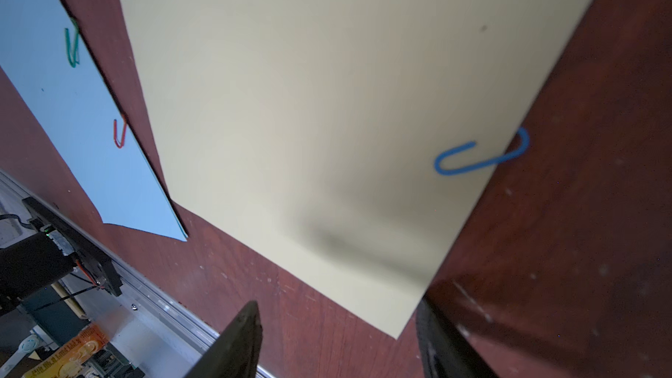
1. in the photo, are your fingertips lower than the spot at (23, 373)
No.
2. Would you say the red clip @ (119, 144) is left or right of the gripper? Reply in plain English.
That's left.
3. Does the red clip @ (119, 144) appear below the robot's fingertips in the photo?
No.
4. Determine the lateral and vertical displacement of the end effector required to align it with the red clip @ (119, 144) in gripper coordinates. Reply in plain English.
The in-plane displacement from the gripper axis to the red clip @ (119, 144) amounts to 136 millimetres to the left and 35 millimetres up.
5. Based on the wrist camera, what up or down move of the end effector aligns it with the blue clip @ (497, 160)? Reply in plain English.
Looks like 63 millimetres up.
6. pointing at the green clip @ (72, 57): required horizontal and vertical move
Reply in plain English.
Approximately 144 millimetres to the left and 81 millimetres up.
